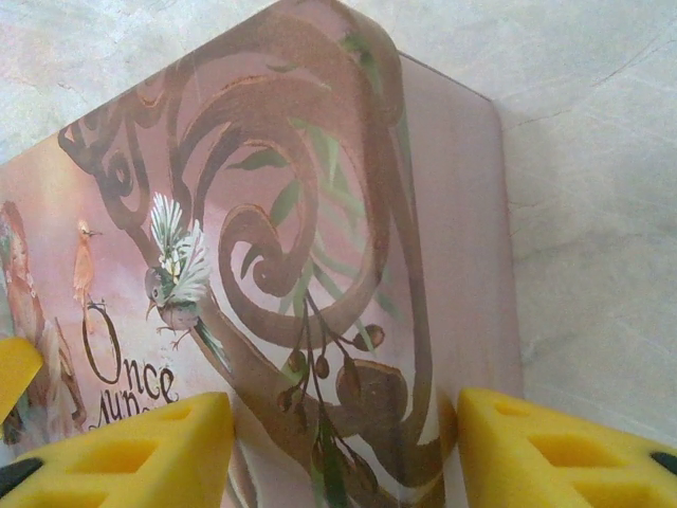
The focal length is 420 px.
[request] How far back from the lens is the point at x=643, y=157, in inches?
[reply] Maybe 4.3 in.
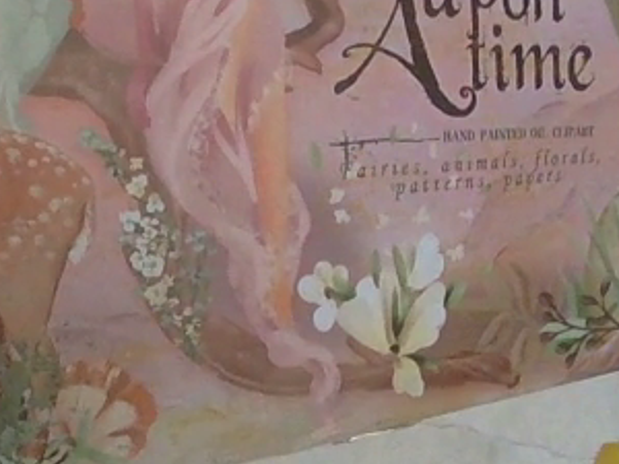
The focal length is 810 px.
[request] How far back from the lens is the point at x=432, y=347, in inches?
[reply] Maybe 6.9 in.
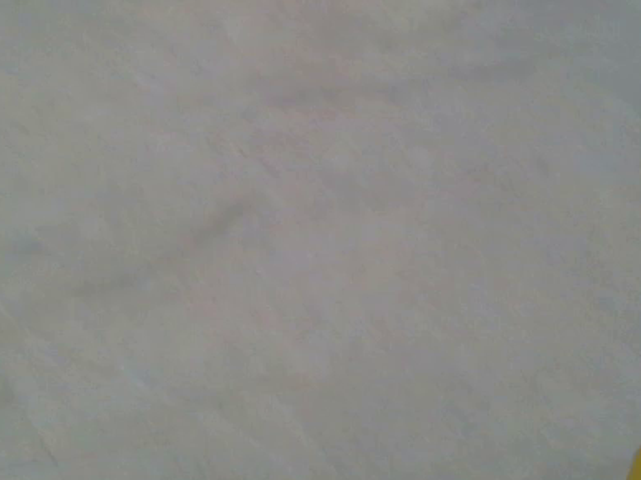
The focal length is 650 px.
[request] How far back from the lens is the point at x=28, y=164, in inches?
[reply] Maybe 9.1 in.
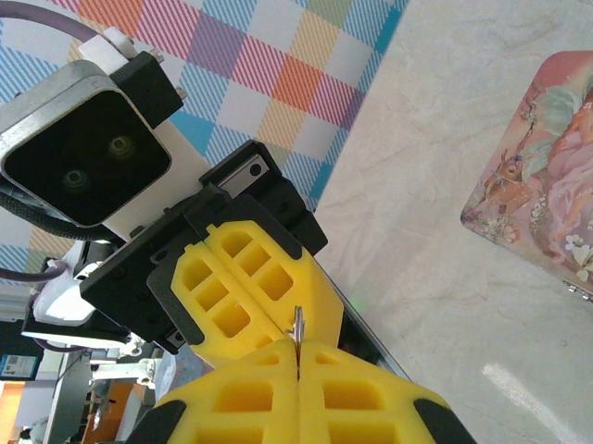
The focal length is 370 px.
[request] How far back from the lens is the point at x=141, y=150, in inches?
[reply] Maybe 5.0 in.
